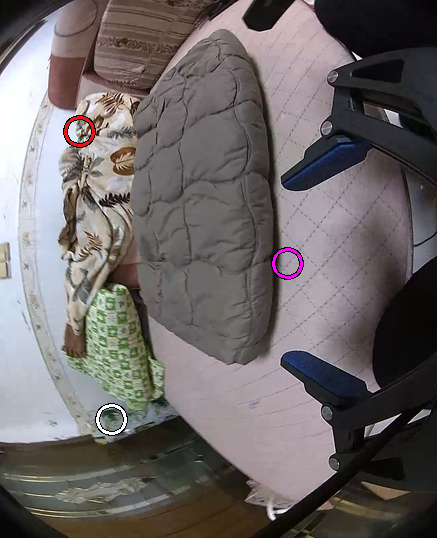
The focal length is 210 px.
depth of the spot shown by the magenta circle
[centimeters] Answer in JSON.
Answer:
{"answer_cm": 24.6}
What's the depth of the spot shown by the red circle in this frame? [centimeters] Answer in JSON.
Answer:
{"answer_cm": 63.9}
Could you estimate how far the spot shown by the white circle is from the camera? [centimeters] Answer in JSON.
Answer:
{"answer_cm": 73.0}
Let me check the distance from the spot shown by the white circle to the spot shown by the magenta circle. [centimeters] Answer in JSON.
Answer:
{"answer_cm": 111.7}
